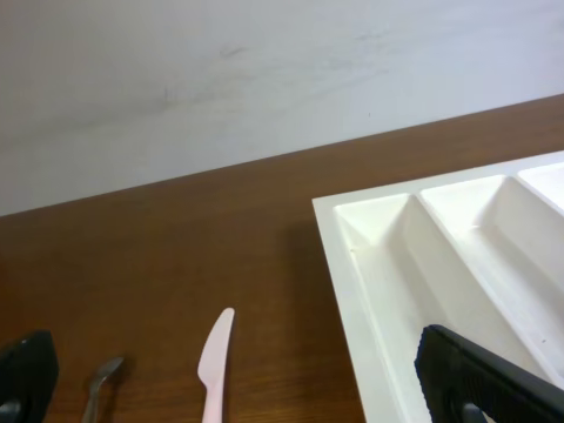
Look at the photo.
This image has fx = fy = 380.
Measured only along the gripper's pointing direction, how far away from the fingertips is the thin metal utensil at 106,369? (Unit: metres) It's 0.150m.
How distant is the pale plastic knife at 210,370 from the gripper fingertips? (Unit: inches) About 8.4in from the pale plastic knife at 210,370.
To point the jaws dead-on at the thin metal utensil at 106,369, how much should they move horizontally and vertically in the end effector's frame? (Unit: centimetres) Move the gripper 10.8cm to the left and 17.8cm down.
